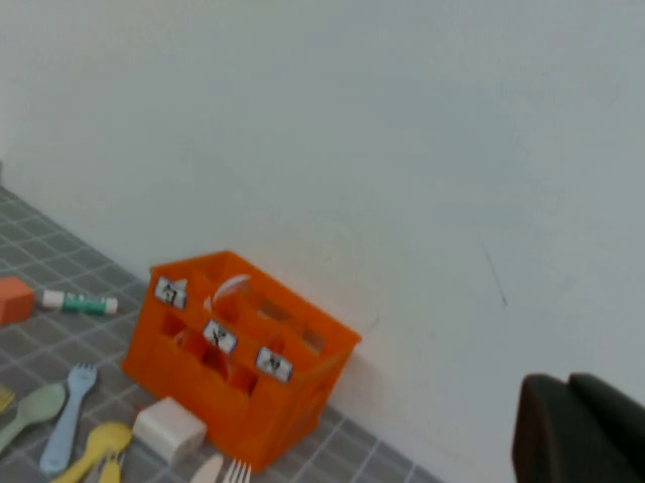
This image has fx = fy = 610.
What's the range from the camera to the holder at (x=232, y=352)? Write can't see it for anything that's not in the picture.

55.9 centimeters.

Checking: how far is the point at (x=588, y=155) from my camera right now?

57.6 centimeters.

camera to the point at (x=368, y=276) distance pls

69.3 centimeters.

